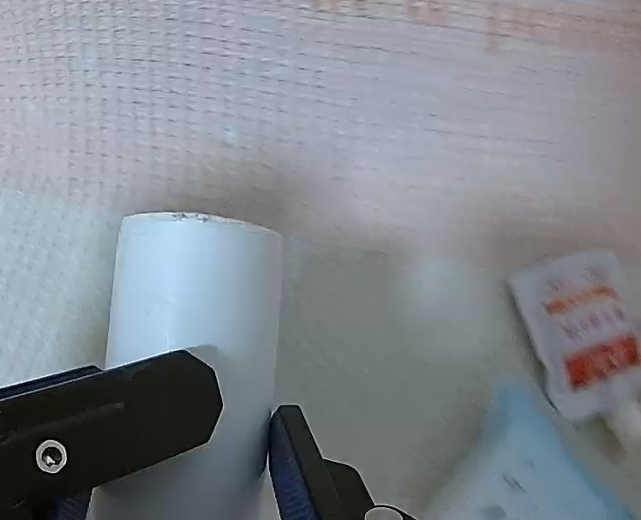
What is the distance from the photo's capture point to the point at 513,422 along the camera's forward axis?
21.6 centimetres

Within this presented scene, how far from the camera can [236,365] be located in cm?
10.3

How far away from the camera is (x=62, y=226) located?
0.856ft

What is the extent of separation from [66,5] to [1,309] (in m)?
0.17

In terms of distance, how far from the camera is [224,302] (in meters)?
0.10

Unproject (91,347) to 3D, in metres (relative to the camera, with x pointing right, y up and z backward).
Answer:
(-0.106, -0.041, -0.228)

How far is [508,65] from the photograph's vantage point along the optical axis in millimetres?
241

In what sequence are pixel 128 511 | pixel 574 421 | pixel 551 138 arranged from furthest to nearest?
1. pixel 551 138
2. pixel 574 421
3. pixel 128 511

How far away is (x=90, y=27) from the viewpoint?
238 mm

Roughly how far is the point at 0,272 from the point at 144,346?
197 millimetres

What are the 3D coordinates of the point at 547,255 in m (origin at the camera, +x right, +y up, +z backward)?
(0.118, 0.003, -0.256)

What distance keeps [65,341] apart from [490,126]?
0.24 metres

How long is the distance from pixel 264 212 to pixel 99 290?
0.09 metres

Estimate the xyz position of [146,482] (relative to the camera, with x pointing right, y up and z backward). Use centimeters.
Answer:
(-3.3, -4.5, -9.6)

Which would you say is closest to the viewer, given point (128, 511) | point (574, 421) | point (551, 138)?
point (128, 511)

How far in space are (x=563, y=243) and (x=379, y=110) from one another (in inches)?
4.61

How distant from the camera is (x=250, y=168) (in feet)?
0.88

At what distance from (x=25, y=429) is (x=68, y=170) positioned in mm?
244

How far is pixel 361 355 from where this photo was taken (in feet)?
0.77

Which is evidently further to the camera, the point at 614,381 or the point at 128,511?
the point at 614,381

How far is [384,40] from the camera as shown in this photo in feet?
0.78

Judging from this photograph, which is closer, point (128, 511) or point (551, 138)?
point (128, 511)
